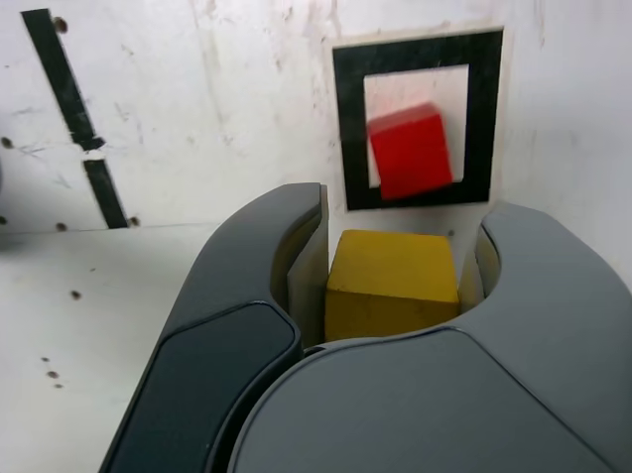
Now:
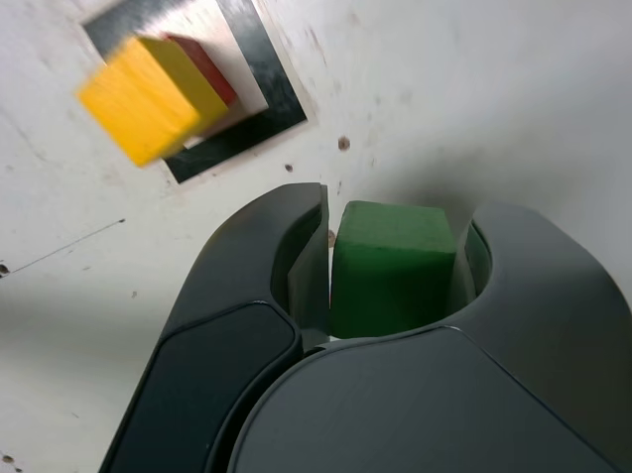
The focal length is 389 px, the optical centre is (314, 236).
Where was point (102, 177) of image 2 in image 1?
[279, 170]
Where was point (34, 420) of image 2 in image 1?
[95, 349]
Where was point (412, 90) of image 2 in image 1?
[596, 202]
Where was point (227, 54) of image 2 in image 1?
[458, 111]
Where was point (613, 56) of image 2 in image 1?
out of view
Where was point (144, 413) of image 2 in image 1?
on the gripper
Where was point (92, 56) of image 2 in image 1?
[329, 62]
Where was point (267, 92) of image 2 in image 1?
[475, 157]
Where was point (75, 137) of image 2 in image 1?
[271, 126]
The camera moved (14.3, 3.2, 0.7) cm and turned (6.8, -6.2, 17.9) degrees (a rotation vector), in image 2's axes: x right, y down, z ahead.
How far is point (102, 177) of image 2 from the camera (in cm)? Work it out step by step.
Same point in image 1: (279, 170)
Lens distortion: small
Without the rotation = (279, 170) rotated by (-6.8, 6.2, -17.9) degrees = (310, 224)
Parallax in x = 310 - 102 = 208 px
Pixels from centre = 310 - 314 = -4 px
Depth = (focal length × move right - pixels from centre × move ahead) / parallax = (389 × 14.3 - (-4) × 0.7) / 208 = (5562.7 - (-2.8)) / 208 = 5565.5 / 208 = 26.8 cm
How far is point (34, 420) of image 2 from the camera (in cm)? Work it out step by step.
Same point in image 1: (95, 349)
Lens distortion: small
Without the rotation = (95, 349) rotated by (-6.8, 6.2, -17.9) degrees = (189, 450)
Parallax in x = 189 - 34 = 155 px
Pixels from centre = 189 - 314 = -125 px
Depth = (focal length × move right - pixels from centre × move ahead) / parallax = (389 × 14.3 - (-125) × 0.7) / 155 = (5562.7 - (-87.5)) / 155 = 5650.2 / 155 = 36.5 cm
